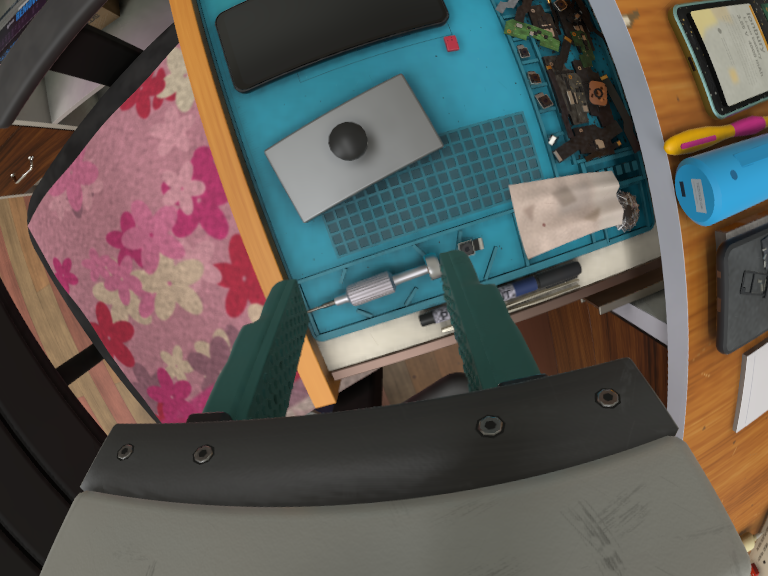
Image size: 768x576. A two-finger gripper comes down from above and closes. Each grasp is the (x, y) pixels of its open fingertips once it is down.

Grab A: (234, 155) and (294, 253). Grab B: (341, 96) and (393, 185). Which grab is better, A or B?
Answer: B

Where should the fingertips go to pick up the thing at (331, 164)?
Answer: [[324, 98], [382, 198]]

